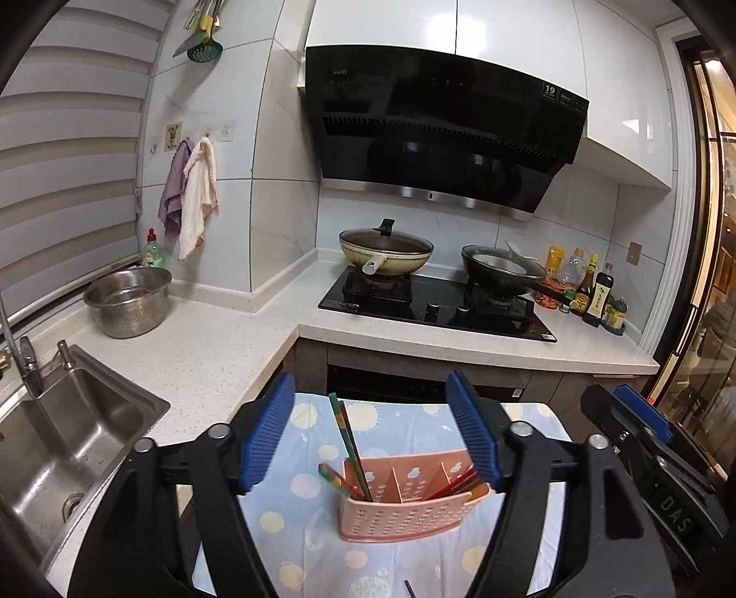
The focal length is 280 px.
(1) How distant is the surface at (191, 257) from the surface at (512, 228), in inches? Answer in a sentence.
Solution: Measured in 3D, the distance from the surface at (512, 228) to the surface at (191, 257) is 48.3 inches.
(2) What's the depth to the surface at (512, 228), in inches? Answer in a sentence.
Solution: From where the picture was taken, the surface at (512, 228) is about 43.3 inches away.
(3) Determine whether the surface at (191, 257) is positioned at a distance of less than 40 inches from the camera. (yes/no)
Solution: yes
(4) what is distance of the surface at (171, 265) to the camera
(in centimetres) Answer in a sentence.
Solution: Looking through the camera, the surface at (171, 265) is about 72.0 centimetres away.
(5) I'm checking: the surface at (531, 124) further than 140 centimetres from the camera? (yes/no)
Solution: no
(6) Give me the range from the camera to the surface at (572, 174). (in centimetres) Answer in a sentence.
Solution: Looking through the camera, the surface at (572, 174) is about 96.0 centimetres away.
